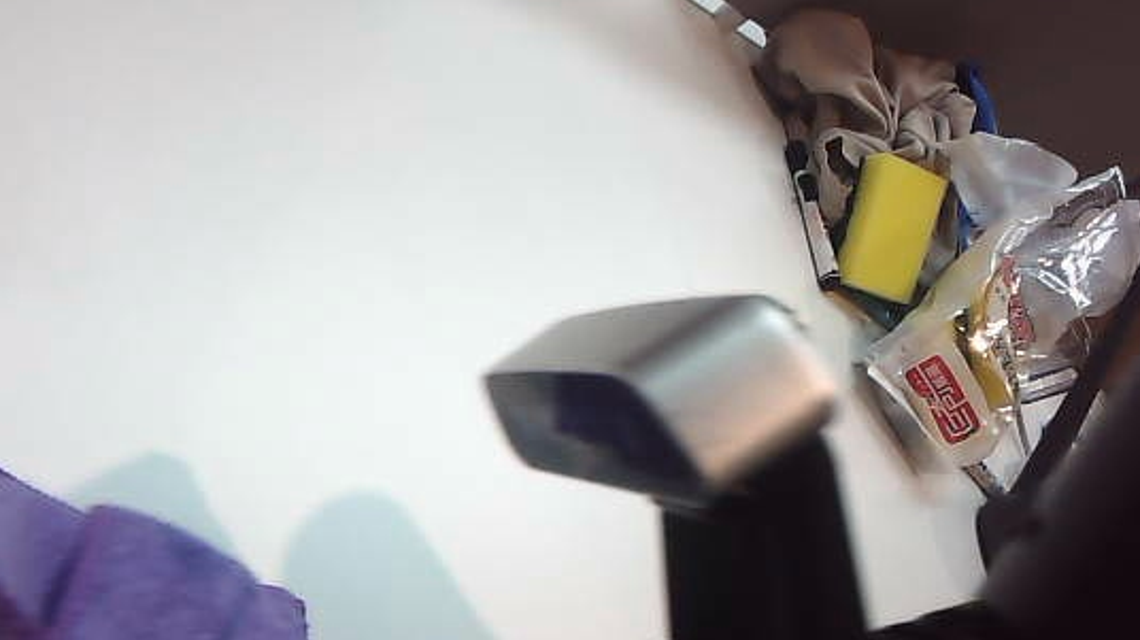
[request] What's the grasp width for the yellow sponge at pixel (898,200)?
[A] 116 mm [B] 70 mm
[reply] [B]
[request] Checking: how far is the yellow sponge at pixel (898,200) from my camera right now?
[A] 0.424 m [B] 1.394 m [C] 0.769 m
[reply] [C]
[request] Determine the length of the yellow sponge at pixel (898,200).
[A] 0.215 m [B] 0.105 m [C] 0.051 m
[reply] [B]
